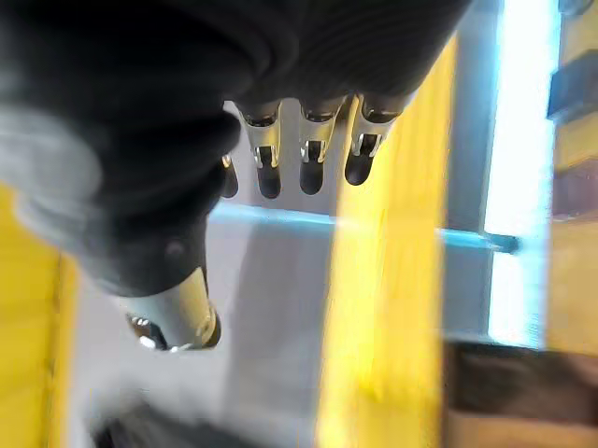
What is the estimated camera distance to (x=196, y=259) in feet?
0.343

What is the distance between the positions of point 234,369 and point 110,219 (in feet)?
3.436

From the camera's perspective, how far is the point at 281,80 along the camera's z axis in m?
0.064

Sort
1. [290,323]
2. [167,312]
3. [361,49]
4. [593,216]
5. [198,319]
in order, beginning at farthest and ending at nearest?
[290,323]
[593,216]
[198,319]
[167,312]
[361,49]

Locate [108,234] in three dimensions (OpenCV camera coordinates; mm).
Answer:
(-43, 0, 66)

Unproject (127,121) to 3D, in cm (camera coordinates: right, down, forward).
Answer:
(-2.6, -1.8, 4.5)

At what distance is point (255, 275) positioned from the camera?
1.001m

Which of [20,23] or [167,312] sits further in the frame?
[167,312]

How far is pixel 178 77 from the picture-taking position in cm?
4.4

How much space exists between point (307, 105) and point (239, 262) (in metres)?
0.949

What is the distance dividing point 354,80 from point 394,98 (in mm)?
16

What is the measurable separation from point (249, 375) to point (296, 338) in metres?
0.209

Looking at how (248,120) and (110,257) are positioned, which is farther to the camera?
(248,120)

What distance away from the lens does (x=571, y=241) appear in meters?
0.486

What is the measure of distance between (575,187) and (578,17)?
0.337m

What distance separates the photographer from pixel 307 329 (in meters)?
0.965

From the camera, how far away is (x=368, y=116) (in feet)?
0.358

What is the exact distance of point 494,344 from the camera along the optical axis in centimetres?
50.5

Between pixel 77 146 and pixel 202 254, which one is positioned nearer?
pixel 77 146

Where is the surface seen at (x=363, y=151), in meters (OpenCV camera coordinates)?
(0.036, -0.041, 0.139)

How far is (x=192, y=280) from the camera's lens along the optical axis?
0.109 meters

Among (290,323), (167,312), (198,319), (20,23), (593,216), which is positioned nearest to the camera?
(20,23)
